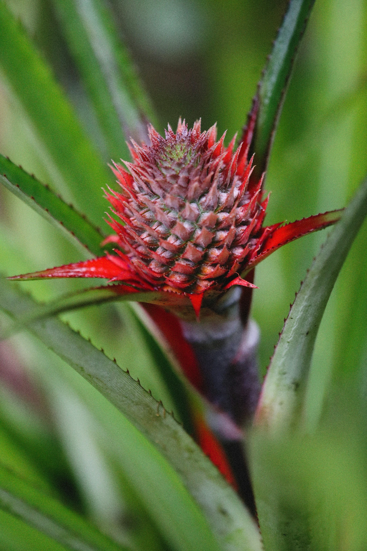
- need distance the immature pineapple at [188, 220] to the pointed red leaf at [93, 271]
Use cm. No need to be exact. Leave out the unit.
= 5
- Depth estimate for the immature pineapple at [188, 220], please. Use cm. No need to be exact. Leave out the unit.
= 31
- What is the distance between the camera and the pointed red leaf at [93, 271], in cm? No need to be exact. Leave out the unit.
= 31
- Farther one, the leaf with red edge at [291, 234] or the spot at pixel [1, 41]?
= spot at pixel [1, 41]
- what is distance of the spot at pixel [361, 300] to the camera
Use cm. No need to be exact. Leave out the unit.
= 40
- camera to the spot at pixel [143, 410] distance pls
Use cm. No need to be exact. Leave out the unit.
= 31
